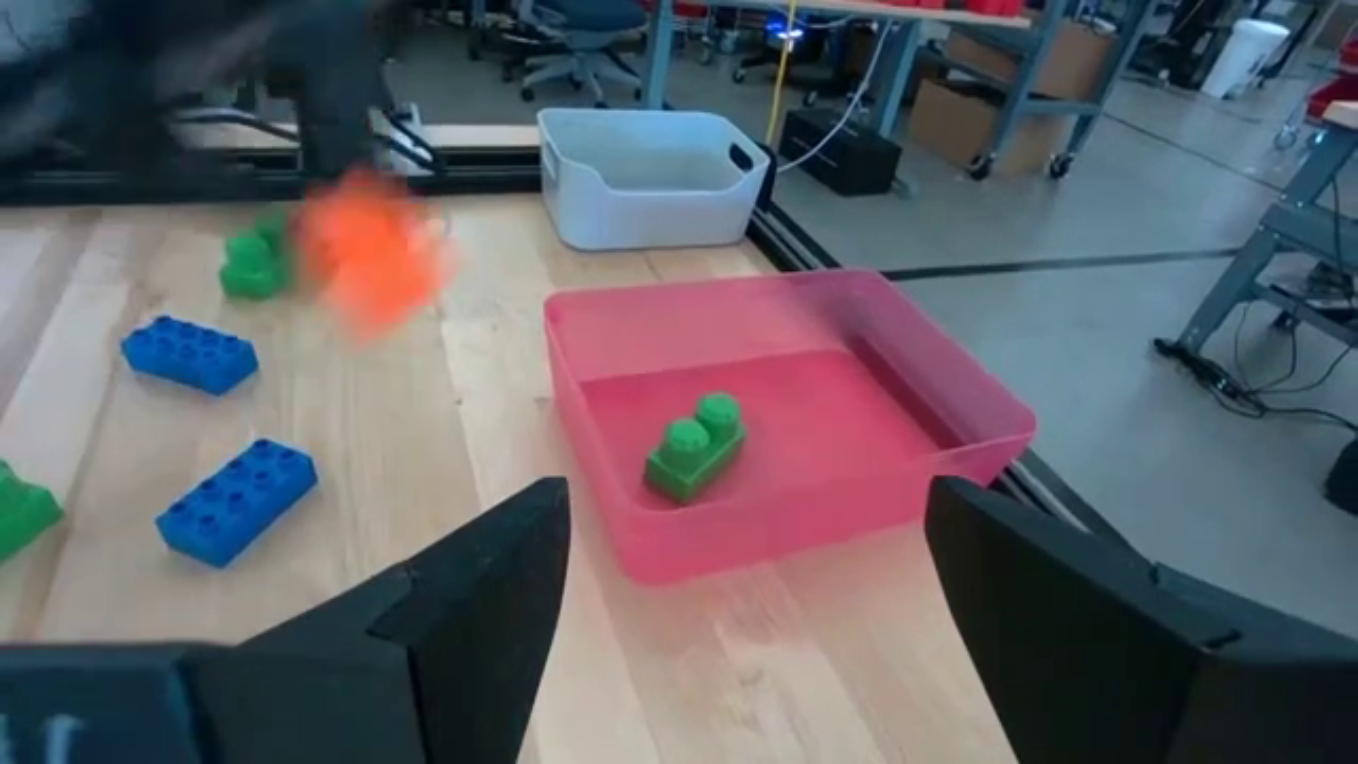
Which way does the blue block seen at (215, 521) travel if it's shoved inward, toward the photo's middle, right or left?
Right
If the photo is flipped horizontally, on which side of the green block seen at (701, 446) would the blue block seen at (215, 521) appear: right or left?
Right
